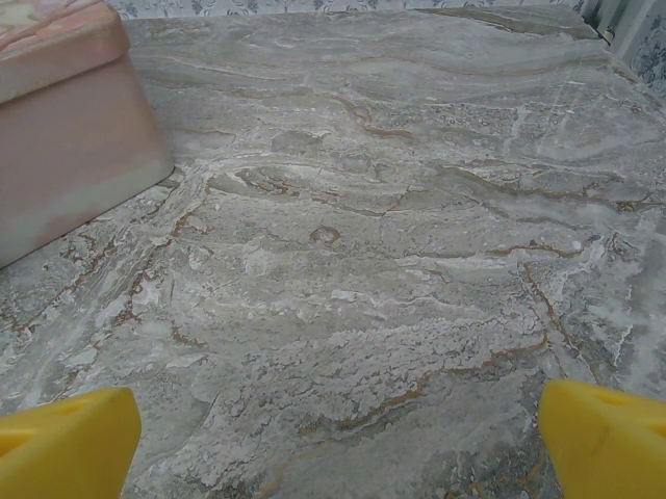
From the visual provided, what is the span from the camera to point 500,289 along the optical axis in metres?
0.181

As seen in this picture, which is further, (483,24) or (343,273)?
(483,24)

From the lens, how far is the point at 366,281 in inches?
7.31

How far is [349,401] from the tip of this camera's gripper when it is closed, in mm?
62

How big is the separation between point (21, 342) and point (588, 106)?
34.2cm

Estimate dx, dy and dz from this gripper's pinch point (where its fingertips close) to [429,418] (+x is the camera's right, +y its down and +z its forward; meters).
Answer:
(0.033, 0.026, 0.054)

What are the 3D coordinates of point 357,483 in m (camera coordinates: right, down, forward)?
(0.007, 0.078, 0.135)

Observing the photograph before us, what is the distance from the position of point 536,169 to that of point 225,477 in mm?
215

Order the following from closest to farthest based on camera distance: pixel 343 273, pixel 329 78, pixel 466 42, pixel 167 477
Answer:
1. pixel 167 477
2. pixel 343 273
3. pixel 329 78
4. pixel 466 42

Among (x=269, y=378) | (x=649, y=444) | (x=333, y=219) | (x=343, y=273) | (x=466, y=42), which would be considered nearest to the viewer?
(x=649, y=444)

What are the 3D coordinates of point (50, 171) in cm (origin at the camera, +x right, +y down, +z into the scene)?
(-12.9, -3.5, 18.2)

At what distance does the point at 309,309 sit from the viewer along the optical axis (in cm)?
17.8

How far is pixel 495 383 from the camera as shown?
155mm

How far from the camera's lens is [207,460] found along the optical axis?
5.53 inches

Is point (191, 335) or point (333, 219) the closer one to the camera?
point (191, 335)

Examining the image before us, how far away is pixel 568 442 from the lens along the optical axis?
8.4 centimetres

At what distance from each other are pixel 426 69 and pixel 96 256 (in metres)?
0.249

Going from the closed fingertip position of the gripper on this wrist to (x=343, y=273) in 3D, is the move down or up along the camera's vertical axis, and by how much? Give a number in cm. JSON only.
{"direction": "up", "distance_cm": 2.4}

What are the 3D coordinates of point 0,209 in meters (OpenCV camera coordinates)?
(-0.148, -0.018, 0.178)

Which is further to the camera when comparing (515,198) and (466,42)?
(466,42)

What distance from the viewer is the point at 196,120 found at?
0.264m

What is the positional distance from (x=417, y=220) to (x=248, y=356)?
10.6 cm

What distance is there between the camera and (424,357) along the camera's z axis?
16.2 cm

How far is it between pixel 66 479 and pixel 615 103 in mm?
334

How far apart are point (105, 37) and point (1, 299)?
125 mm

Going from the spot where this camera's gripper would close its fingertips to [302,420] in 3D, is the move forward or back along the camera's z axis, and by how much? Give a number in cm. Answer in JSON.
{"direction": "forward", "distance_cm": 5.5}

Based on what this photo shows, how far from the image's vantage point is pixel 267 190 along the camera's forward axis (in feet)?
0.734
